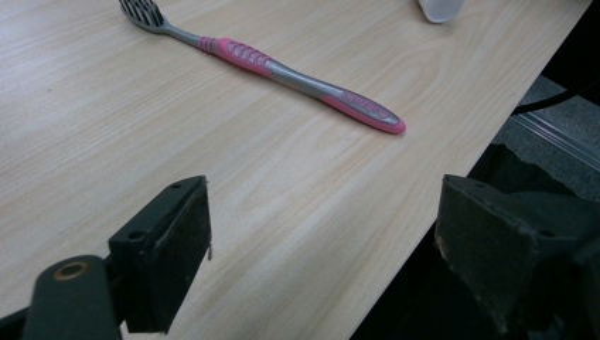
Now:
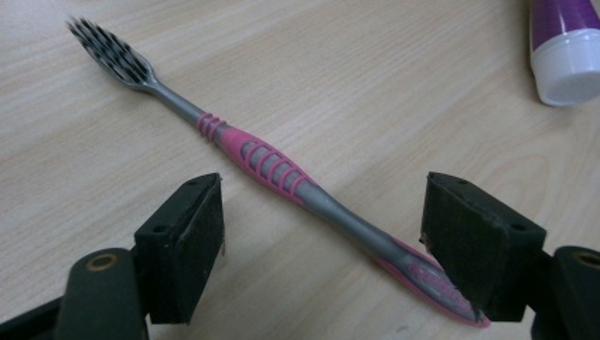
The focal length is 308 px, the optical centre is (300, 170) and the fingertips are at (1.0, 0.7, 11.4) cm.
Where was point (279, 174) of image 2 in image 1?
[253, 57]
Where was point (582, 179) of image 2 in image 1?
[464, 60]
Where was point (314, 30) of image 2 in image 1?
out of view
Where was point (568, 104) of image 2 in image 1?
[446, 19]
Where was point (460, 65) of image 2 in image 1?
[370, 8]
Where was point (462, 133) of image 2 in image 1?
[376, 42]
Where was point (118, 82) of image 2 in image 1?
[144, 31]
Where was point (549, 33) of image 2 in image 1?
out of view
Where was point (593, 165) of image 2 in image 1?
[471, 52]
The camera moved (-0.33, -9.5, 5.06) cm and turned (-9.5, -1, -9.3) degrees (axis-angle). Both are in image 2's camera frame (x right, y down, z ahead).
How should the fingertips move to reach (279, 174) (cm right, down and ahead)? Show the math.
Match in image 1: (253, 57)
Lens distortion: small
Without the rotation = (253, 57) rotated by (9.5, 1, 9.3) degrees = (280, -11)
Parallax in y = -11 - 174 = -185 px
Pixels from centre = -11 - 170 = -181 px
Depth = (focal length * move down - pixels from centre * move ahead) / parallax = (308 * (-9.5) - (-181) * 5.06) / (-185) = (-2926 - (-915.86)) / (-185) = -2010.14 / (-185) = 10.9 cm
Right of the camera = (x - centre x) * depth / focal length = (279 - 300) * 10.9 / 308 = -0.7 cm
Down from the camera = (y - centre y) * depth / focal length = (174 - 170) * 10.9 / 308 = 0.1 cm
From the fingertips = (right, down, depth) - fingertips = (-0.7, 0.1, 10.9) - (1.0, 0.7, 11.4) = (-1.7, -0.6, -0.5) cm
Between the fingers? yes
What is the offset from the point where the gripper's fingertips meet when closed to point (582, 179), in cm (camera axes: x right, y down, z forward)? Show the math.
Match in image 1: (464, 60)
Lens distortion: small
Without the rotation = (464, 60) rotated by (9.5, 1, 9.3) degrees = (504, 29)
Parallax in y = 29 - 179 = -150 px
Pixels from centre = 29 - 170 = -141 px
Depth = (focal length * move down - pixels from centre * move ahead) / parallax = (308 * (-9.5) - (-141) * 5.06) / (-150) = (-2926 - (-713.46)) / (-150) = -2212.54 / (-150) = 14.8 cm
Right of the camera ≈ 13.7 cm
Down from the camera ≈ 0.4 cm
From the fingertips = (right, down, depth) - fingertips = (13.7, 0.4, 14.8) - (1.0, 0.7, 11.4) = (12.7, -0.3, 3.4) cm
Between the fingers? no
